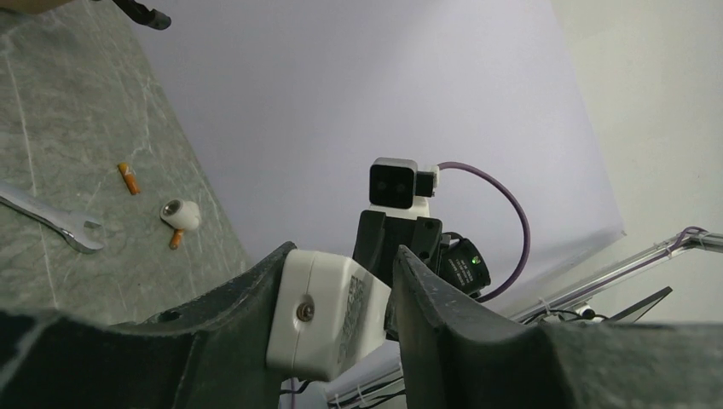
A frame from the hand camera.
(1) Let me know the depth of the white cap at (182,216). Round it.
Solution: 53 cm
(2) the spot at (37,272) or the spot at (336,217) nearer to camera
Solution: The spot at (37,272)
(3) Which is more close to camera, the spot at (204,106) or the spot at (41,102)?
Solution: The spot at (41,102)
